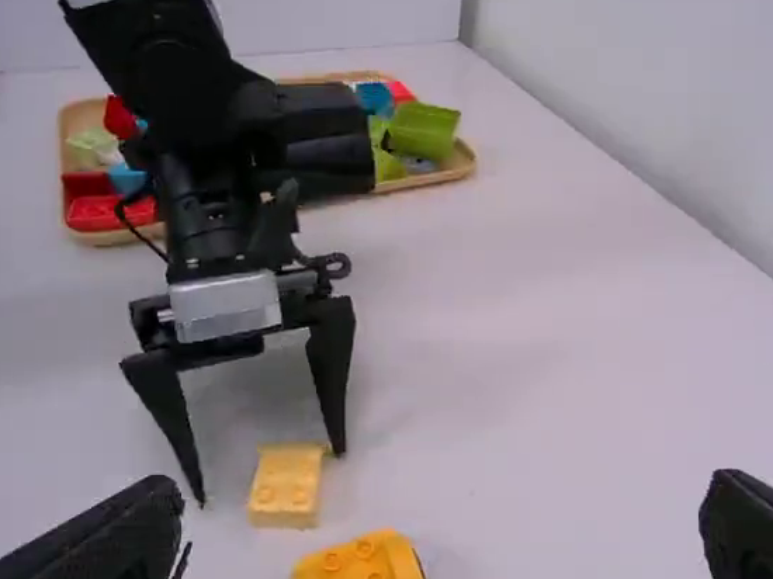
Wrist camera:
How far off is the tan tray from whoever took this picture? A rough figure will do. Use a full sentence.
Answer: The camera is separated from the tan tray by 58 centimetres.
The yellow block near (288, 477) width? A rough figure will do. Use a full sentence.
Answer: For the yellow block near (288, 477), the width is 3 centimetres.
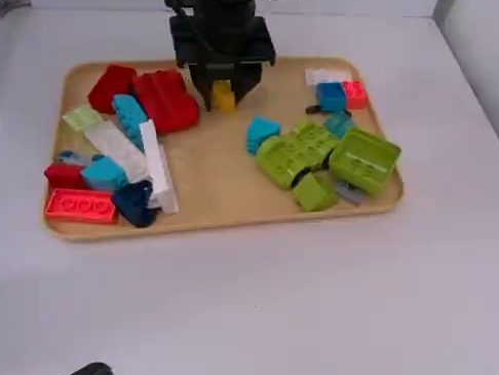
How far off is the block near (88, 205) from whoever took this picture? A rough figure will do. Use a full sentence.
Answer: The camera is separated from the block near (88, 205) by 40 centimetres.
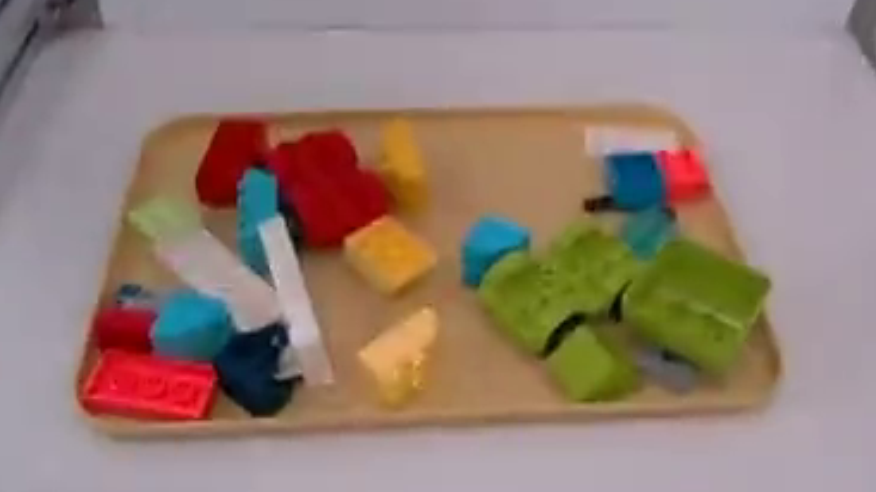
How far off is the red block near (149, 388) from whoever took this picture? A rough figure will do. Use a full sentence.
Answer: The camera is separated from the red block near (149, 388) by 48 centimetres.
